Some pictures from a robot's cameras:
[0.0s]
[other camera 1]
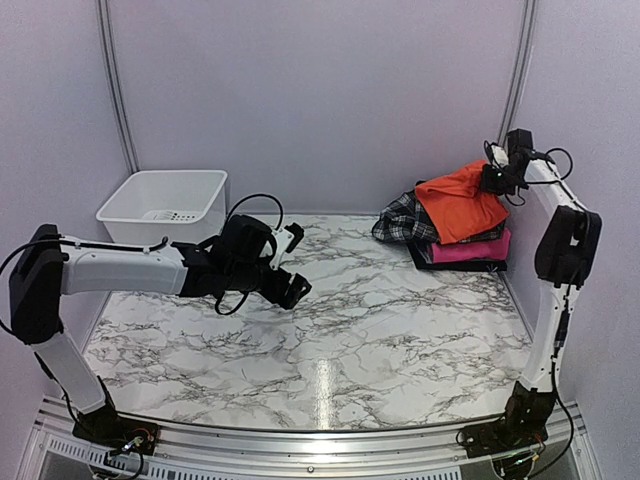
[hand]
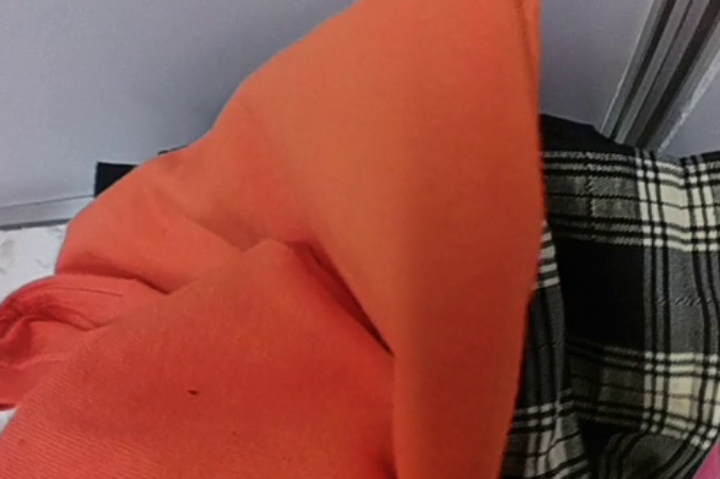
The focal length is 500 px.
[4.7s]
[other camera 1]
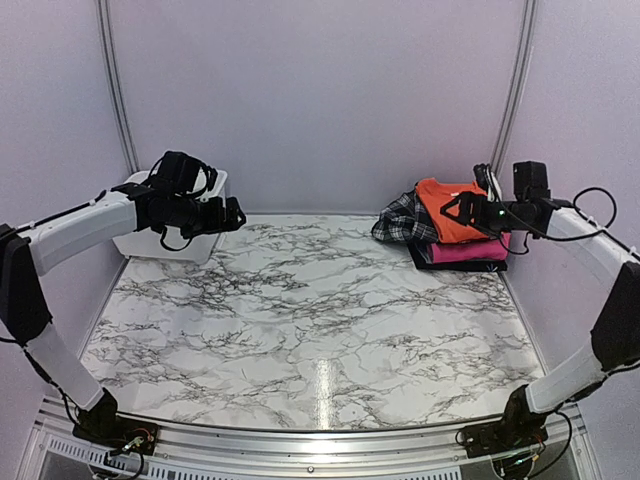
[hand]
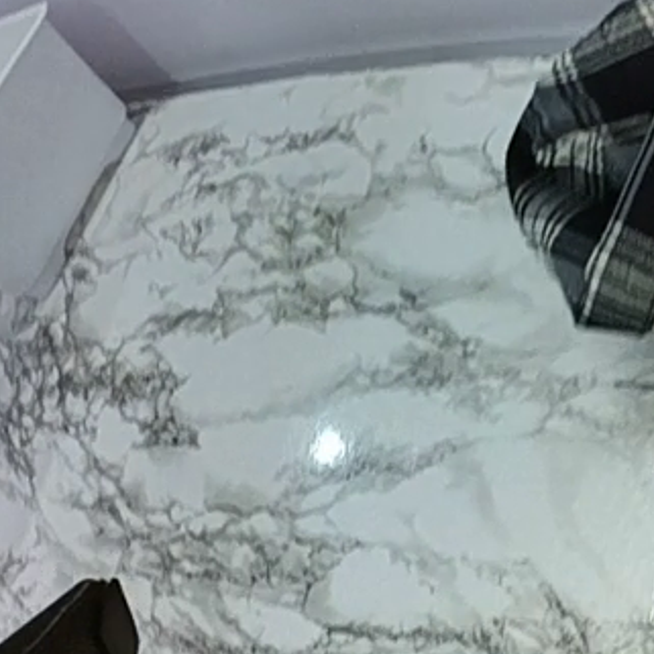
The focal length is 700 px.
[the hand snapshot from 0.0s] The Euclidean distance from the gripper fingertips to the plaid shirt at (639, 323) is 128 millimetres.
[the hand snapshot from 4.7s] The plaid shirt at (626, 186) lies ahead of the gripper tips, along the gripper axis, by 178 millimetres.
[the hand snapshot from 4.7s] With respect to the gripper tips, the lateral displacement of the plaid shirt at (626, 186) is 78 millimetres to the right.
